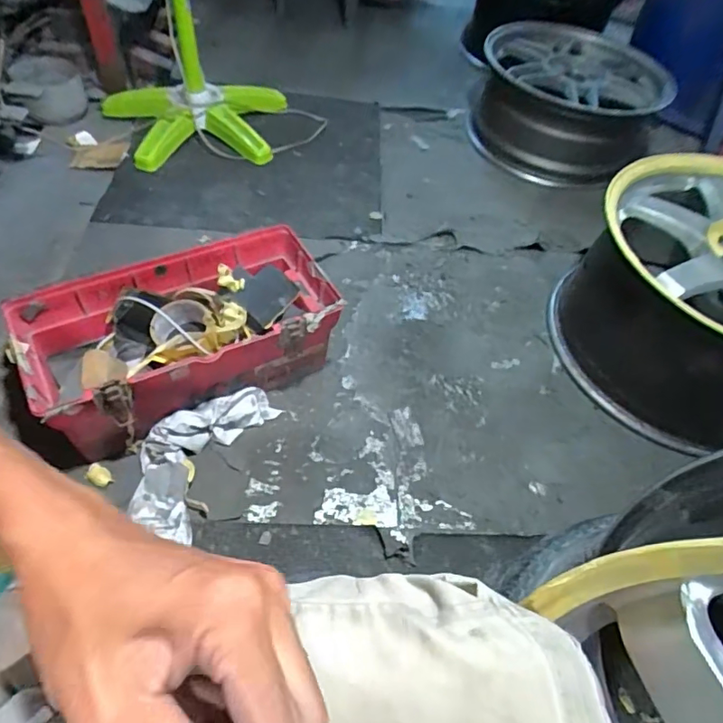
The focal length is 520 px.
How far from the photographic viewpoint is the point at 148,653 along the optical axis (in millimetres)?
187

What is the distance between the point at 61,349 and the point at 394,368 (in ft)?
1.697

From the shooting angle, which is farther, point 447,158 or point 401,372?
point 447,158

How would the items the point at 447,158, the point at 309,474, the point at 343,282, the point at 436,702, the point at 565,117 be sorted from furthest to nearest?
the point at 447,158
the point at 565,117
the point at 343,282
the point at 309,474
the point at 436,702

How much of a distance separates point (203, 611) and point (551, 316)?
3.093ft

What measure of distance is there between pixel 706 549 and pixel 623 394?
701 millimetres

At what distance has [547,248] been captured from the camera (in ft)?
3.700

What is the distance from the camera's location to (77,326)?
76.3 centimetres

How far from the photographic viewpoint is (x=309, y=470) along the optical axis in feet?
2.548

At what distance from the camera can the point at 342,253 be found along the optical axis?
1079 millimetres

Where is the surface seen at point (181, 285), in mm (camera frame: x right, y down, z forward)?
(-283, -120, 815)

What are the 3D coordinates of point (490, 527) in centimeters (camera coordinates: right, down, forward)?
(18.6, 23.9, 74.9)

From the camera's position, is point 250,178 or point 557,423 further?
point 250,178

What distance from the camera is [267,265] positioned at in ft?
2.803

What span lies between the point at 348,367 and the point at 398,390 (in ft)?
0.315

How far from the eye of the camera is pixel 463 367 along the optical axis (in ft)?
3.012

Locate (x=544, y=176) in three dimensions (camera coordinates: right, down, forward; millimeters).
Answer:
(450, -455, 1278)

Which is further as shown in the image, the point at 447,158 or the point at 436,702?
the point at 447,158

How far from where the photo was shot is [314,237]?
43.48 inches

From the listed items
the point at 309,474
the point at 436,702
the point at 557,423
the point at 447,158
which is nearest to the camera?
the point at 436,702

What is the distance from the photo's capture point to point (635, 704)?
634mm

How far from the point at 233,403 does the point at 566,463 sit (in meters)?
0.524

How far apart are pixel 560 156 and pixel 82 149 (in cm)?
114.5
